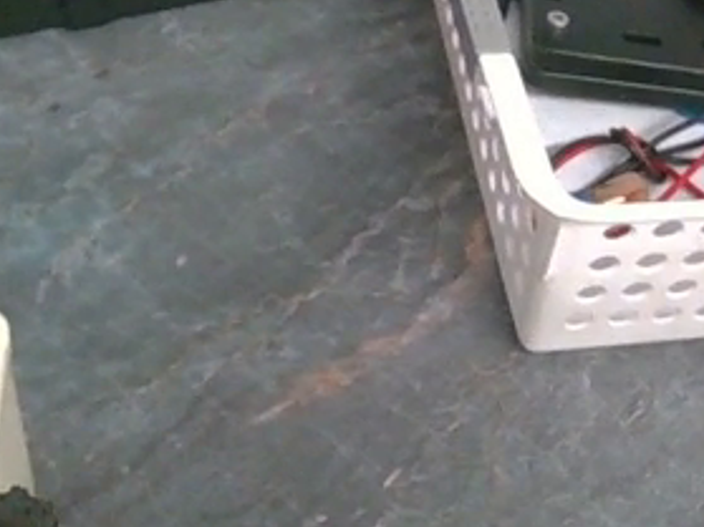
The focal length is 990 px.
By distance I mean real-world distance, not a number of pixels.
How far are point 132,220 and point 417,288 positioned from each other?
0.102 m

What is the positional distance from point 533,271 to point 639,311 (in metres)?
0.041

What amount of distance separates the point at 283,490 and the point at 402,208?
0.385 ft

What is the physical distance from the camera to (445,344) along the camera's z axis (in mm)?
332

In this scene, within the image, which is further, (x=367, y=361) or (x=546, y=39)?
(x=546, y=39)

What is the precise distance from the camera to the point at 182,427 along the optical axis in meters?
0.313

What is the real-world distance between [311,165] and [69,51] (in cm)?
11.2

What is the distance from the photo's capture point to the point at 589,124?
1.291ft

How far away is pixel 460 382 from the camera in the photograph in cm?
32.2

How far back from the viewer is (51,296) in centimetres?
34.3

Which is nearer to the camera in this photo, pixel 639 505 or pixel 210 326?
pixel 639 505

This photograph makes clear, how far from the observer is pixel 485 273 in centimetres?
34.9

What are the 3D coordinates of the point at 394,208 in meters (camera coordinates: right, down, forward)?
(0.017, -0.021, 0.368)

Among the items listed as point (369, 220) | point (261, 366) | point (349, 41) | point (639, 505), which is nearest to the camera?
point (639, 505)

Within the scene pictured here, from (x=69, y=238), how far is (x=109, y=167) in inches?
1.35

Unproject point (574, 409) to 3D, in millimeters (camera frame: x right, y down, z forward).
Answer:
(72, 48, 316)

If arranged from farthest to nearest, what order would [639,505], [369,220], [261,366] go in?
1. [369,220]
2. [261,366]
3. [639,505]

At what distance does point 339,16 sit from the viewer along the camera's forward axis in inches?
17.13

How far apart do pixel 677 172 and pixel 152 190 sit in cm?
20.0

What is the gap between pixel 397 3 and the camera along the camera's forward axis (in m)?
0.442

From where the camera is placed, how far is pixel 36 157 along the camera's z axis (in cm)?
38.0

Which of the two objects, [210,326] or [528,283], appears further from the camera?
[210,326]

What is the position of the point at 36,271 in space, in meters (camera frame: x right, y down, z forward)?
(-0.102, 0.002, 0.348)
